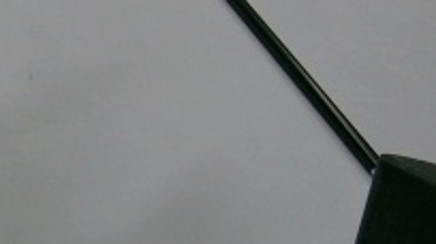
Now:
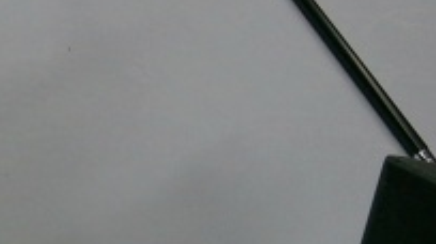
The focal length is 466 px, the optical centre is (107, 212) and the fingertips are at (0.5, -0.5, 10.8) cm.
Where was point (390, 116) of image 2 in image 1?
[349, 137]
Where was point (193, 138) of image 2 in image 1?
[162, 164]
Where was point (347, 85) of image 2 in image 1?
[307, 110]
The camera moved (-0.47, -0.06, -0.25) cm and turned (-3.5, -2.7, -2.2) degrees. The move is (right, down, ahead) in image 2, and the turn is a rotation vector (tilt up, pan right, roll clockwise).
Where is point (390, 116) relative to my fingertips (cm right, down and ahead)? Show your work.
Same point in image 1: (349, 137)
Lens distortion: small
Without the rotation = (349, 137) rotated by (3.5, 2.7, 2.2) degrees = (384, 115)
Parallax in x = 384 - 390 = -6 px, too small to triangulate
Estimated depth ≈ 18.5 cm
Right of the camera ≈ 11.4 cm
Down from the camera ≈ -3.8 cm
From the fingertips = (right, down, depth) - fingertips = (11.4, -3.8, 18.5) - (0.5, -0.5, 10.8) = (10.9, -3.3, 7.7) cm
Between the fingers? no
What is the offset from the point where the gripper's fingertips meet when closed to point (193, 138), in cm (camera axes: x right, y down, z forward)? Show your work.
Same point in image 1: (162, 164)
Lens distortion: small
Without the rotation = (162, 164) rotated by (3.5, 2.7, 2.2) degrees = (187, 137)
Parallax in x = 187 - 193 = -6 px, too small to triangulate
Estimated depth ≈ 17.8 cm
Right of the camera = (x - centre x) × depth / focal length = (193 - 107) × 17.8 / 466 = 3.3 cm
Down from the camera = (y - centre y) × depth / focal length = (138 - 212) × 17.8 / 466 = -2.8 cm
From the fingertips = (right, down, depth) - fingertips = (3.3, -2.8, 17.8) - (0.5, -0.5, 10.8) = (2.8, -2.3, 7.0) cm
Between the fingers? no
